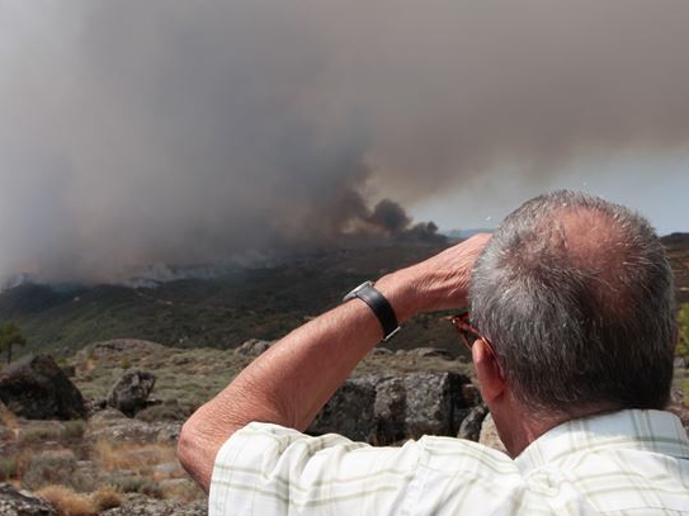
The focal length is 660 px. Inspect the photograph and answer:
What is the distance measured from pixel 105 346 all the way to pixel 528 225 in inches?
2941

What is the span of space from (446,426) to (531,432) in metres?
14.2

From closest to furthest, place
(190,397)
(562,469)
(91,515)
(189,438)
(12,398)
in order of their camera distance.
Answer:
(562,469), (189,438), (91,515), (12,398), (190,397)

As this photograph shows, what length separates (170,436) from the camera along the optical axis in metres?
16.6

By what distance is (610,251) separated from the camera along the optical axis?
4.97 ft

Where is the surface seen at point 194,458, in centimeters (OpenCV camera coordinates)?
(-38, 51, 165)

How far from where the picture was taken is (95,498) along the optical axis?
7.75 meters

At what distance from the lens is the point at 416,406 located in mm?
15634

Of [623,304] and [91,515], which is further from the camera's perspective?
[91,515]

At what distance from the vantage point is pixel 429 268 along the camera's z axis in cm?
204

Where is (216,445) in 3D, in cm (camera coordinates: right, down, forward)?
(-32, 47, 162)

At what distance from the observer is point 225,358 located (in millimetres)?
50048

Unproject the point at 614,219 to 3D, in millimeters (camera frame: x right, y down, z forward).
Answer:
(632, -89, 1598)

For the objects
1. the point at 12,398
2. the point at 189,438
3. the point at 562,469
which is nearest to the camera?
the point at 562,469

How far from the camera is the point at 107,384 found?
1415 inches

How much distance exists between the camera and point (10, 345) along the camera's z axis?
7287 cm

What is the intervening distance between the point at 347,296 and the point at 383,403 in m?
14.2

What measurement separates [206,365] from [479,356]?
4689 centimetres

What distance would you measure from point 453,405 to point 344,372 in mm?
14291

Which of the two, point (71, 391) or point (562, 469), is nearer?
point (562, 469)

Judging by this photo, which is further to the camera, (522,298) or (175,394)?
(175,394)

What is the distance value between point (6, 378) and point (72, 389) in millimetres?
2333

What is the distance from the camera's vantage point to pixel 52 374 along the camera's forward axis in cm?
2288
